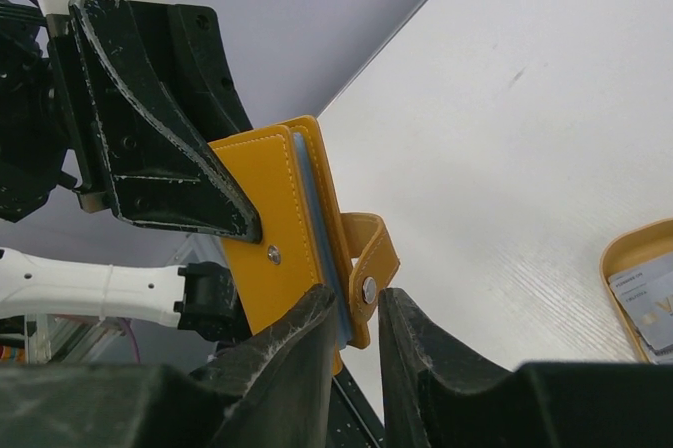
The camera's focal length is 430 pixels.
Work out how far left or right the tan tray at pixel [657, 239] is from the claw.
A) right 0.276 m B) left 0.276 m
A

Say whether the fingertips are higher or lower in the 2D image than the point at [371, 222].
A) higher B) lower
B

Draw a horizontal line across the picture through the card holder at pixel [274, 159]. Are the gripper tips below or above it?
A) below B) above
A

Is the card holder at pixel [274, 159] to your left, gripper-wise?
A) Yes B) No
A

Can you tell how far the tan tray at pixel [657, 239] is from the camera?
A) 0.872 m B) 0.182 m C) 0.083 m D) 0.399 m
D

